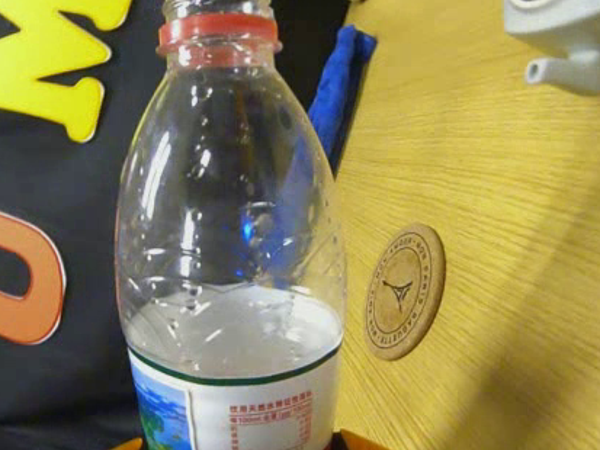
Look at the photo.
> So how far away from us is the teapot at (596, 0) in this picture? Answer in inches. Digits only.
3.2
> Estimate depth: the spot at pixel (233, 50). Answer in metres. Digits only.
0.099
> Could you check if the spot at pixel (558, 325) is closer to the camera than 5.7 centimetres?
No
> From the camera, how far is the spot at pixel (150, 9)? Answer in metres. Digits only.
0.564
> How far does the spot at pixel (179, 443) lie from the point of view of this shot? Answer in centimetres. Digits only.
10.0
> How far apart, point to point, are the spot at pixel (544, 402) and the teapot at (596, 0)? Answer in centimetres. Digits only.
13.1
